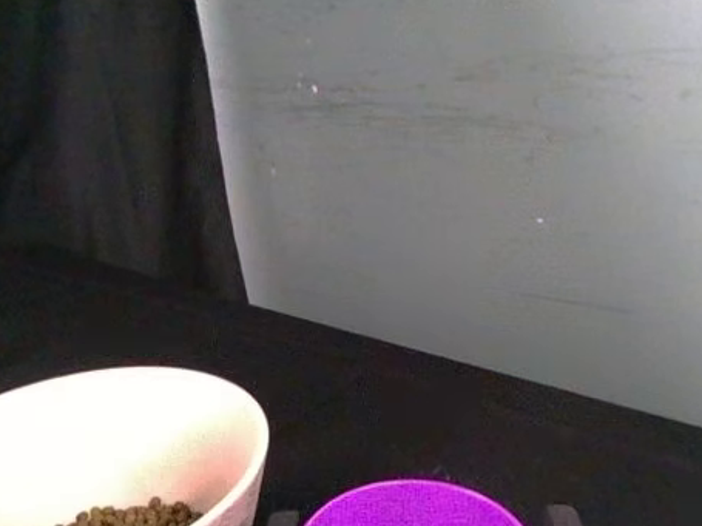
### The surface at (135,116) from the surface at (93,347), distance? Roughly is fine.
46 cm

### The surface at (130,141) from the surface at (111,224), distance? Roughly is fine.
12 cm

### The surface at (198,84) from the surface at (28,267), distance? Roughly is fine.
32 cm

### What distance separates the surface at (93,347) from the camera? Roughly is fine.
49 cm

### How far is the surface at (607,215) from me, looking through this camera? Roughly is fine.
64 cm

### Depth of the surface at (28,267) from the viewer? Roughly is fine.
71 cm

